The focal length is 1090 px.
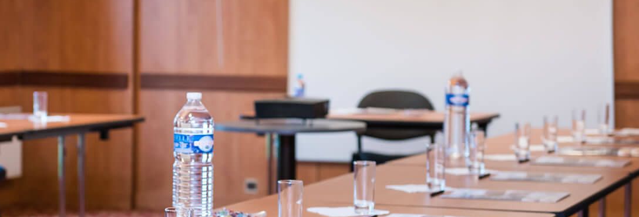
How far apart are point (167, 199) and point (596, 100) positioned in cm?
297

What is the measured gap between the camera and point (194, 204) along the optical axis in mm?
2832

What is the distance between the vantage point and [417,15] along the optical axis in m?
7.22

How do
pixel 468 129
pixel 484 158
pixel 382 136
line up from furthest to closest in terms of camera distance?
pixel 382 136
pixel 468 129
pixel 484 158

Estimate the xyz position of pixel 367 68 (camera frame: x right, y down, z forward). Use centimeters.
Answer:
(32, -26, 735)

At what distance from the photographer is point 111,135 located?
7.72 metres

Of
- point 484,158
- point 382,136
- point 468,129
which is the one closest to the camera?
point 484,158

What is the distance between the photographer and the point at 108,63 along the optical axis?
771cm

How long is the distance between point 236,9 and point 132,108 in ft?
3.43

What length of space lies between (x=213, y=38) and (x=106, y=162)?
121cm

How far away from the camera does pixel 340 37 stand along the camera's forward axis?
24.2 feet

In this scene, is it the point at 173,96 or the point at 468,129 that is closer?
the point at 468,129

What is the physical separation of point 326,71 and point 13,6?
2288mm

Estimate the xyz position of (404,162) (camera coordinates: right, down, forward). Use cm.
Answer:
(32, 21, 416)

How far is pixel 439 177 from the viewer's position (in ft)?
10.7

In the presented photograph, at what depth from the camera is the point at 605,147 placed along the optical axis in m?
4.76

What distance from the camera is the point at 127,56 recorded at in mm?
7663

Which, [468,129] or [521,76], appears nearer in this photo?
[468,129]

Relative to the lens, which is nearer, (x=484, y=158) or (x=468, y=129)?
(x=484, y=158)

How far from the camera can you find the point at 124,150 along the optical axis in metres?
7.74

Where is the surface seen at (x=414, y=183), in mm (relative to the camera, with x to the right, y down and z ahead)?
(294, 235, 3413)

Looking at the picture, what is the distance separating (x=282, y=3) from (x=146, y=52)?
106cm

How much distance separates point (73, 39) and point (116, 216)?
1381 mm
